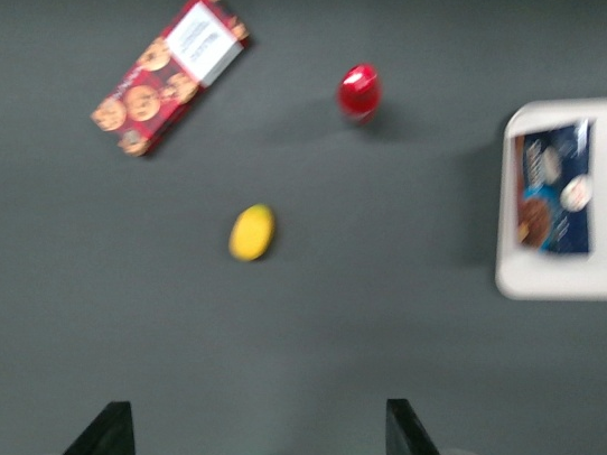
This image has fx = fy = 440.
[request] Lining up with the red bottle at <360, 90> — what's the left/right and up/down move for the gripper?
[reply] 9.8 centimeters right; 19.1 centimeters up
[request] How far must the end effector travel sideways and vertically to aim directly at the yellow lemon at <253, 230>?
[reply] 3.2 centimeters left; 2.2 centimeters up
